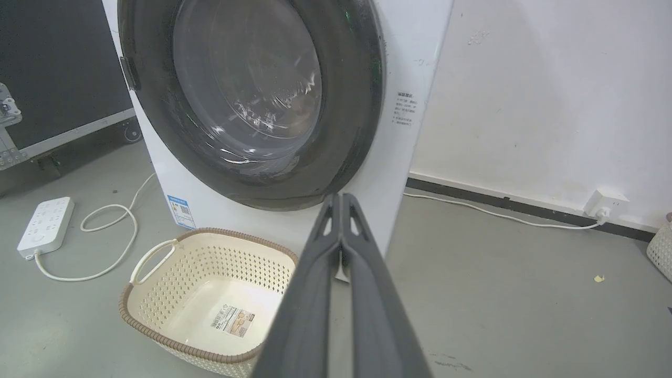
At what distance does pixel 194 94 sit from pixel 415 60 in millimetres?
431

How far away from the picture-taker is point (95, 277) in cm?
63.4

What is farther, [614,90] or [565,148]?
[565,148]

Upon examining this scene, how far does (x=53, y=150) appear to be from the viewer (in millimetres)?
914

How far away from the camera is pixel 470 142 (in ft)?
2.914

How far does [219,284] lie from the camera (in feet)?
2.102

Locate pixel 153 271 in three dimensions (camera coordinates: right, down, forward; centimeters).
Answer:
(-36.7, 17.0, 51.1)

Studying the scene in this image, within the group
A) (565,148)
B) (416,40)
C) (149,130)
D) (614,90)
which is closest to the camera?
(416,40)

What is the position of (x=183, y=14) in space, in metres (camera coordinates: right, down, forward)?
(-0.260, -0.299, 0.428)

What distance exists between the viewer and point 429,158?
0.968 m

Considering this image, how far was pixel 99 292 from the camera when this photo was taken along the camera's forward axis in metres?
0.604

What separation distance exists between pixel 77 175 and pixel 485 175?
1598mm

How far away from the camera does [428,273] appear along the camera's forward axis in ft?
2.359

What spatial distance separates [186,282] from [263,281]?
7.00 inches

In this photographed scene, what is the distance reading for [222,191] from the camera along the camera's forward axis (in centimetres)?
55.2

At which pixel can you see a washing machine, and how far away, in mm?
(247, 94), 508 mm

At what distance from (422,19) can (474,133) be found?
66.5cm

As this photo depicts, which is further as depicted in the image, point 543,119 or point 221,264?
point 543,119
